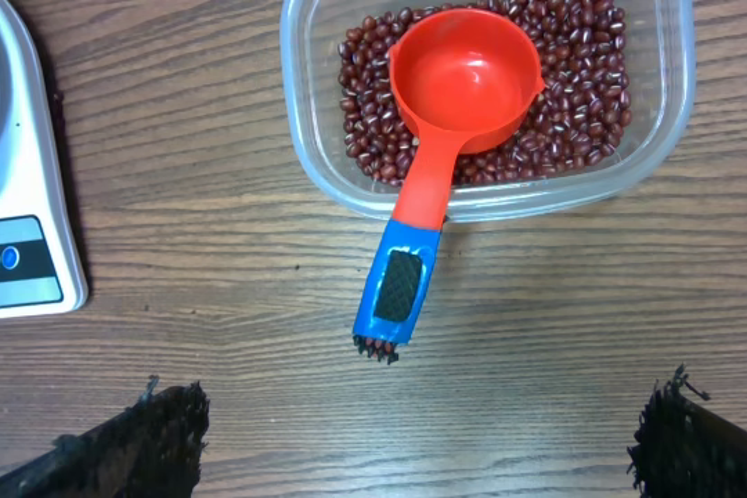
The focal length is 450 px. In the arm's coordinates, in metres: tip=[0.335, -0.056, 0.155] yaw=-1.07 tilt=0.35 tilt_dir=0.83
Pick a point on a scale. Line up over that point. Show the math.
Scale: pixel (36, 275)
Going straight down, the gripper lands at: (462, 281)
Error right in the image: about -0.262 m
Error up in the image: about -0.002 m
Image right, in the arm's axes = (cos(yaw), sin(yaw)) = (cos(-1.07), sin(-1.07)) = (0.480, -0.877)
Image up, in the arm's axes = (-sin(yaw), cos(yaw)) = (0.877, 0.480)
Move = error right * image right + error up * image up = -0.262 * (0.480, -0.877) + (-0.002) * (0.877, 0.480) = (-0.128, 0.229) m
Goal = tip + move = (0.335, -0.056) + (-0.128, 0.229) = (0.207, 0.173) m
Length of the move = sqrt((-0.128)^2 + 0.229^2) = 0.262 m
Lined up before moving (within 0.02 m)? 0.262 >= 0.02, so no
